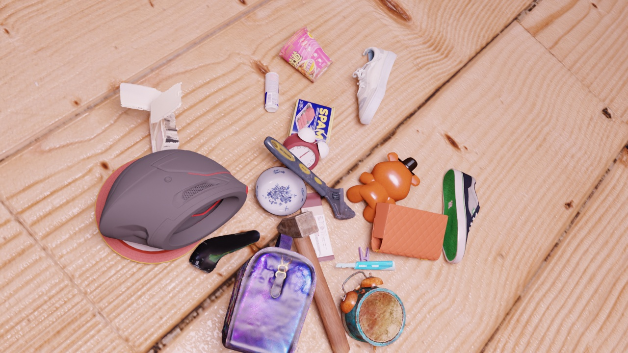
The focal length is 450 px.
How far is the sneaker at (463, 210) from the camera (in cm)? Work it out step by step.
Edges: (457, 169), (457, 263)
True size parallel to the image plane ≈ 22.1 cm
Size in pixels = 263 − 169 = 94 px
Distance = focal length × true size / size in pixels = 450 × 22.1 / 94 = 105.8 cm
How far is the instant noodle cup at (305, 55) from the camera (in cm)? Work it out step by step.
Edges: (288, 39), (325, 70)
True size parallel to the image plane ≈ 11.9 cm
Size in pixels = √((325 − 288)² + (70 − 39)²) = 48 px
Distance = focal length × true size / size in pixels = 450 × 11.9 / 48 = 111.6 cm
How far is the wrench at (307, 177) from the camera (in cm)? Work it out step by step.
Edges: (268, 136), (350, 218)
True size parallel to the image plane ≈ 25.5 cm
Size in pixels = √((350 − 268)² + (218 − 136)²) = 116 px
Distance = focal length × true size / size in pixels = 450 × 25.5 / 116 = 98.9 cm
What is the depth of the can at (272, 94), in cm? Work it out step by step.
Edges: (271, 72), (271, 112)
True size parallel to the image plane ≈ 9.7 cm
Size in pixels = 112 − 72 = 40 px
Distance = focal length × true size / size in pixels = 450 × 9.7 / 40 = 109.1 cm
